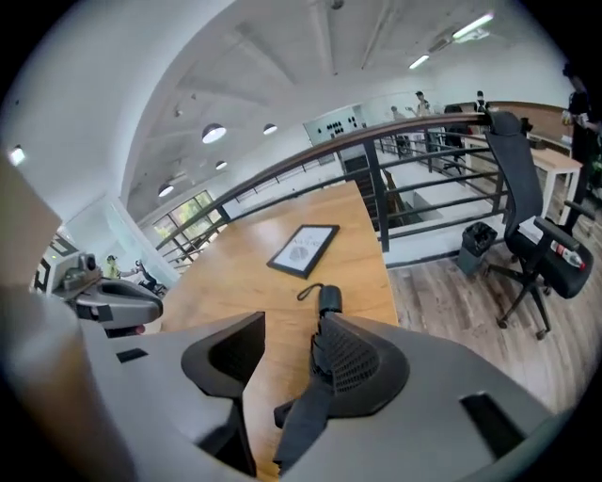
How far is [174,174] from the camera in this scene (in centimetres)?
345.1

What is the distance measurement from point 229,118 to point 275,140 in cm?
243.2

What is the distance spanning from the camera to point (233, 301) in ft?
1.18

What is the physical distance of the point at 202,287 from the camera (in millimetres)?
486

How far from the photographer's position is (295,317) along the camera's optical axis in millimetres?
257

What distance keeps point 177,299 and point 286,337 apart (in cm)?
60.1

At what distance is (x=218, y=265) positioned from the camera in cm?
58.3

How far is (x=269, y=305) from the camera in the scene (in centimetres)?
30.5

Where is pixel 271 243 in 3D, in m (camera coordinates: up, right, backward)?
(-0.012, -0.114, -0.532)

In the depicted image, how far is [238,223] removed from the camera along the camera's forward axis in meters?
0.98

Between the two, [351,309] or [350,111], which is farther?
[350,111]

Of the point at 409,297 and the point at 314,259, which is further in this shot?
the point at 409,297

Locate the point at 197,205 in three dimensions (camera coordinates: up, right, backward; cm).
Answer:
(157.5, -475.1, -554.6)

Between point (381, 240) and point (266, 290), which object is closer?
point (266, 290)

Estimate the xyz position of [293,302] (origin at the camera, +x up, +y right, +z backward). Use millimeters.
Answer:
(-132, -18, -287)

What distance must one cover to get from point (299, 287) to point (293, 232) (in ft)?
0.82

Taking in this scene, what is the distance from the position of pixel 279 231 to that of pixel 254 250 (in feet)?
0.43

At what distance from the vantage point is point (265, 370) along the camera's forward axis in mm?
190

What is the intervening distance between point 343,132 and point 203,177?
262.99 inches

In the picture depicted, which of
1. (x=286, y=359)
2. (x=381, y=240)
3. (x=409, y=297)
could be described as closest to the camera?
(x=286, y=359)

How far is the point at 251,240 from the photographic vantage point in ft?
2.09

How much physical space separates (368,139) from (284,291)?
0.85m

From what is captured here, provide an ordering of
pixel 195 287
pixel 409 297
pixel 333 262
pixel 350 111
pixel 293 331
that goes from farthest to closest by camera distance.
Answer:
pixel 350 111
pixel 409 297
pixel 195 287
pixel 333 262
pixel 293 331
